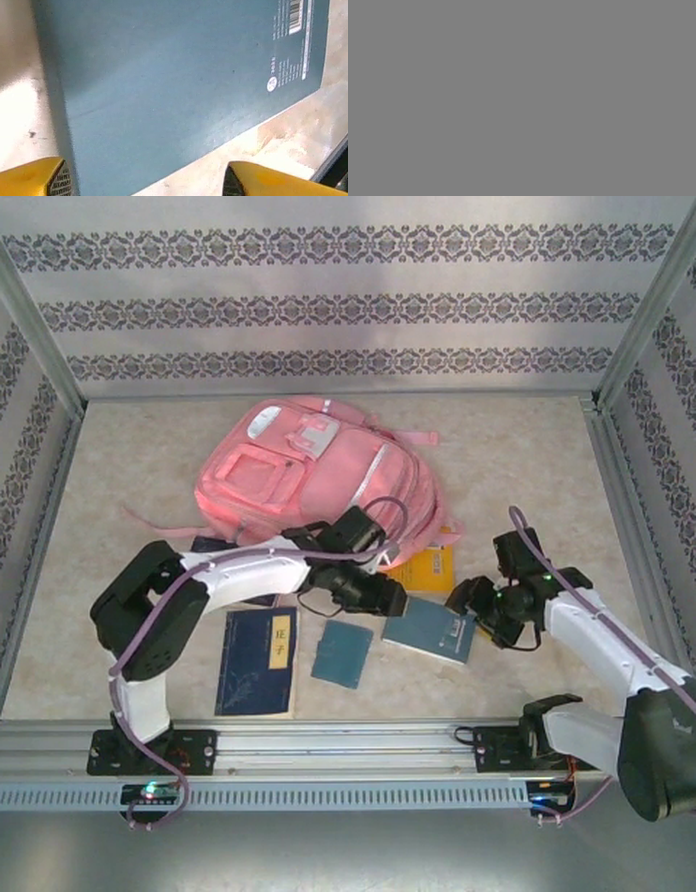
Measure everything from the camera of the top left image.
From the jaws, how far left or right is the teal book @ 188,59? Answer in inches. right 0.6
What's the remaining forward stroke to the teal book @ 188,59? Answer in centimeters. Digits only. 5.7
